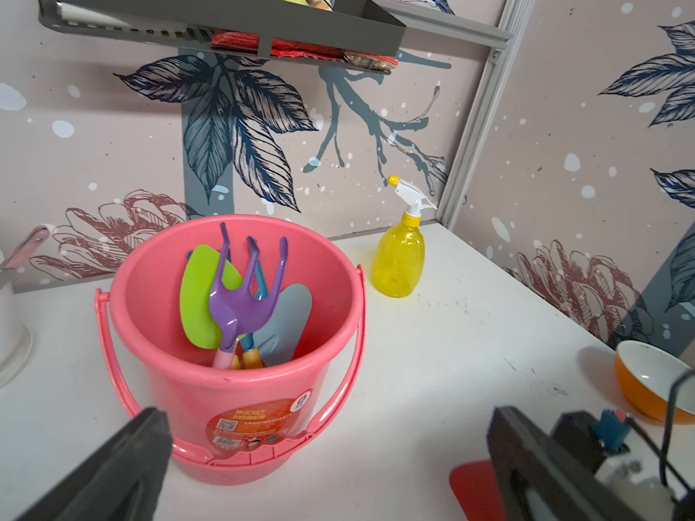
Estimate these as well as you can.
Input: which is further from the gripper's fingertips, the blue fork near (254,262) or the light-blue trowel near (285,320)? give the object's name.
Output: the light-blue trowel
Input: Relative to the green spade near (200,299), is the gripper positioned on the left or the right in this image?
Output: right
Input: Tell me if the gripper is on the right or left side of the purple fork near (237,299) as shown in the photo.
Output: right
